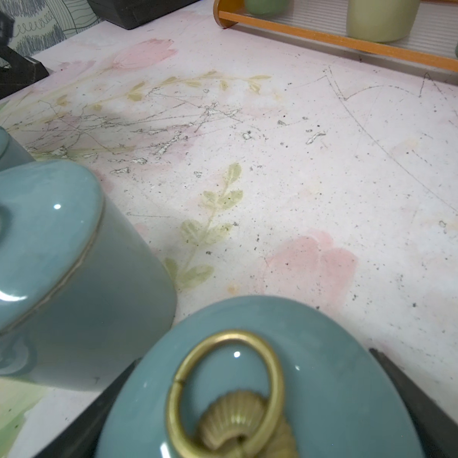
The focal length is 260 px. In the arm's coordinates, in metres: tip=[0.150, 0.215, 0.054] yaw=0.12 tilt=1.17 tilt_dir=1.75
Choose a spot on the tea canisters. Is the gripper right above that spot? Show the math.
Tea canisters: at (45, 277)
Going straight down, the gripper lands at: (258, 370)
Gap right in the picture ≈ -0.063 m
Gap up in the picture ≈ 0.017 m
Picture right, in the arm's axes = (cos(yaw), sin(yaw)) = (cos(0.12), sin(0.12)) = (0.993, 0.120)
Picture up, in the arm's axes = (-sin(yaw), cos(yaw)) = (-0.120, 0.993)
Move = gap right × picture right + gap up × picture up = -0.063 × (0.993, 0.120) + 0.017 × (-0.120, 0.993) = (-0.065, 0.009) m
Target = tip + move = (0.150, 0.215) + (-0.065, 0.009) = (0.085, 0.224) m
Distance to move = √((-0.065)² + 0.009²) = 0.066 m
Lined up (within 0.02 m)? 0.066 ≥ 0.02, so no
